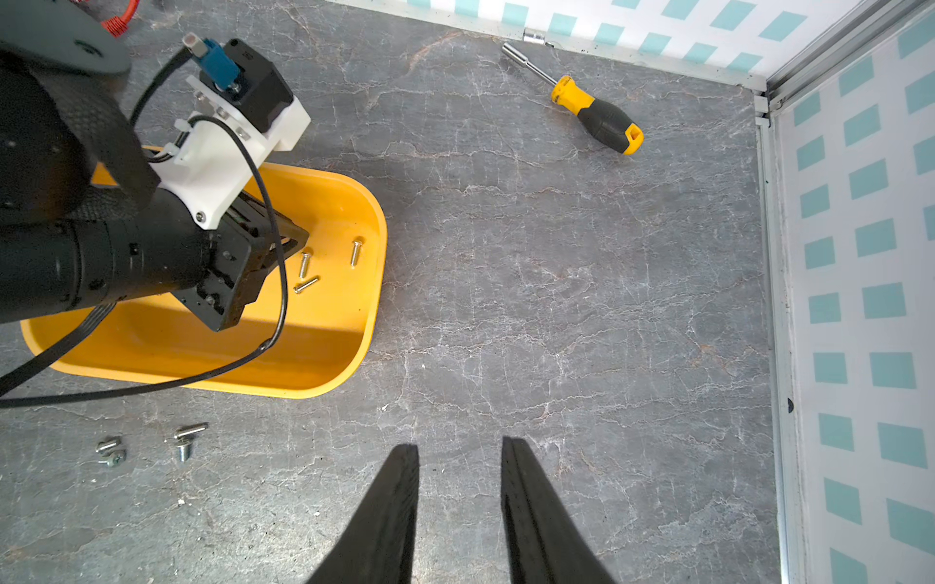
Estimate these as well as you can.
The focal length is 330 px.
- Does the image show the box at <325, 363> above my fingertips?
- yes
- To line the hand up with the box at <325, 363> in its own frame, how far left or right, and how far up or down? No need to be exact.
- 13 centimetres left, then 11 centimetres down
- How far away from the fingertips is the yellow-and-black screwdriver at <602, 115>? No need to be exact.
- 37 centimetres
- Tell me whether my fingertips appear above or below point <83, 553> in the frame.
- above
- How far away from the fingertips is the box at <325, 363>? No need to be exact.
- 24 centimetres
